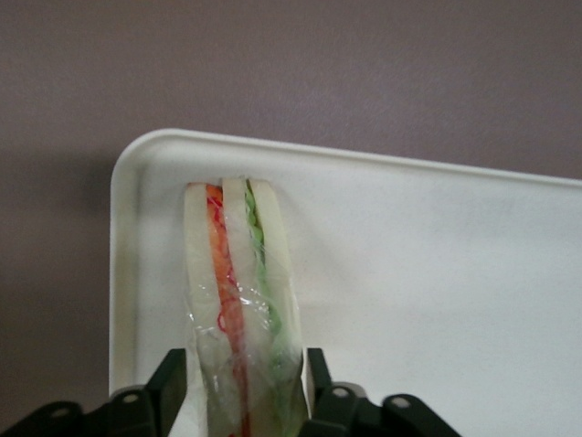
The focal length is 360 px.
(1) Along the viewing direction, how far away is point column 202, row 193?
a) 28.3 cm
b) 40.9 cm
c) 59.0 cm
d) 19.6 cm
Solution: d
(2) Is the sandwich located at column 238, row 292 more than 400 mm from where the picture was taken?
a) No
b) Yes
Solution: a
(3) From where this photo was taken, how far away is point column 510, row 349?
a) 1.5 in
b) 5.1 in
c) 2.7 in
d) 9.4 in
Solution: d
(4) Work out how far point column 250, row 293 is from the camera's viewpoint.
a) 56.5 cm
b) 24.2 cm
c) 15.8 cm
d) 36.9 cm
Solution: c
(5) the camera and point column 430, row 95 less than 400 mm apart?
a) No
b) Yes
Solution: b
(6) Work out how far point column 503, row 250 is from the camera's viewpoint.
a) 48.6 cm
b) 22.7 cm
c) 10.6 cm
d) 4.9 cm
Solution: b
